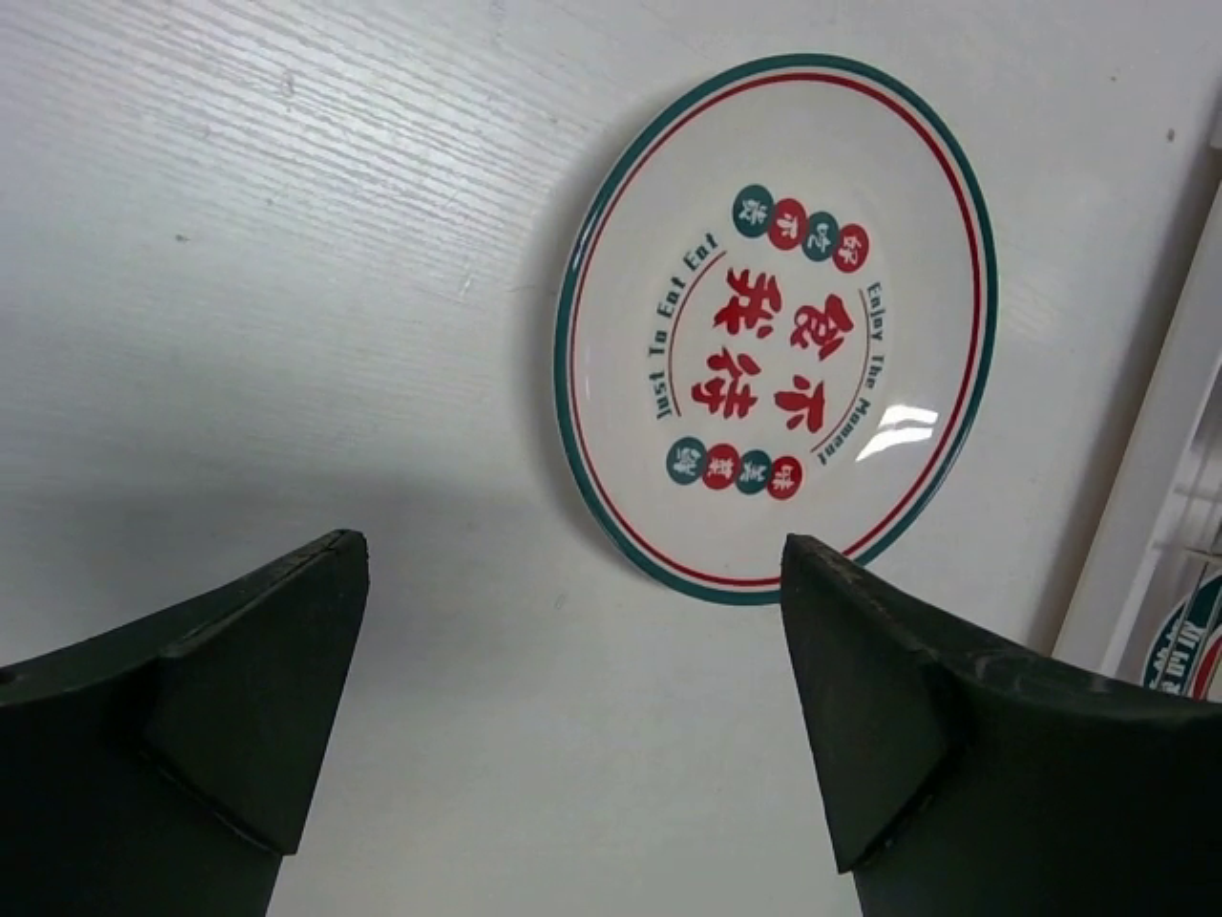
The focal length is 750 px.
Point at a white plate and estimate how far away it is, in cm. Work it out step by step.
Position in the image: (778, 297)
Opposite edges: (736, 601), (813, 57)
Apparent span = √((813 - 736)² + (601 - 57)²) = 549 px
True span ≈ 19.7 cm
Depth = focal length × true span / apparent span = 750 × 19.7 / 549 = 26.9 cm
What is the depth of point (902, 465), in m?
0.316
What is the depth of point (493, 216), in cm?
23.8
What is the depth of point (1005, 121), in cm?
31.6
